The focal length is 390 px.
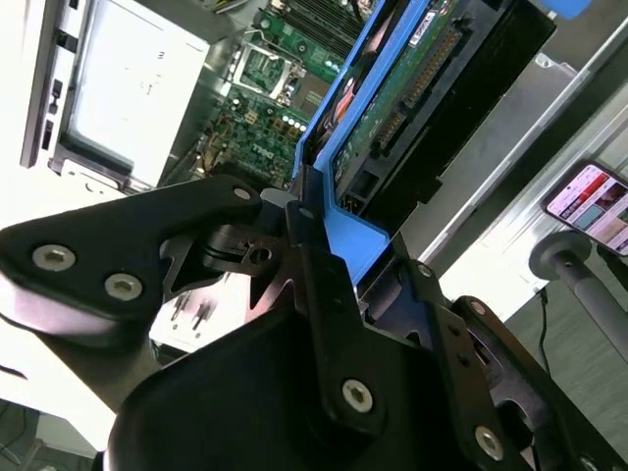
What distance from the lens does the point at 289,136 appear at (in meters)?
0.446

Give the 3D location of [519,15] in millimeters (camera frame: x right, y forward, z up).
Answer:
(54, 100, 57)

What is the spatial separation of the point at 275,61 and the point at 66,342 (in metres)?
0.392

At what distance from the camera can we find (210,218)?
95 millimetres

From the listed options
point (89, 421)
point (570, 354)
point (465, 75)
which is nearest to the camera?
point (89, 421)

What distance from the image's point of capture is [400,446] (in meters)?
0.067

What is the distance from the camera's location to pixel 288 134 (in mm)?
439

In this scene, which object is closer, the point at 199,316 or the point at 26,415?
the point at 199,316

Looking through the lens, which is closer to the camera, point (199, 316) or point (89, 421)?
point (89, 421)

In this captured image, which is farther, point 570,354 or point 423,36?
point 570,354

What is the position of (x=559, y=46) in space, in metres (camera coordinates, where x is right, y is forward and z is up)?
(0.218, 0.340, 0.165)

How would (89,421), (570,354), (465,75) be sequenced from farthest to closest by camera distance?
(570,354), (465,75), (89,421)

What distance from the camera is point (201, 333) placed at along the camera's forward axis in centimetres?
64.5

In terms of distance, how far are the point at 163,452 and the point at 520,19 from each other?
4.84 inches

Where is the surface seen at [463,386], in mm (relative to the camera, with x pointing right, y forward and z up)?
(31, 79, -31)

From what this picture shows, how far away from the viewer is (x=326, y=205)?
0.130m

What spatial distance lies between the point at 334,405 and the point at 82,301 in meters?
0.043

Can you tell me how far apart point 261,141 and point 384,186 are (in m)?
0.345

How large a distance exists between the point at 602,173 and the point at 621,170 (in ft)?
0.118

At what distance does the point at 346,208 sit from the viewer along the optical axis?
0.132 m

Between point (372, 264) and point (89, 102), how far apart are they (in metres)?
0.271

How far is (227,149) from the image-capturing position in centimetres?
45.6

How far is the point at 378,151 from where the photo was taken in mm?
124
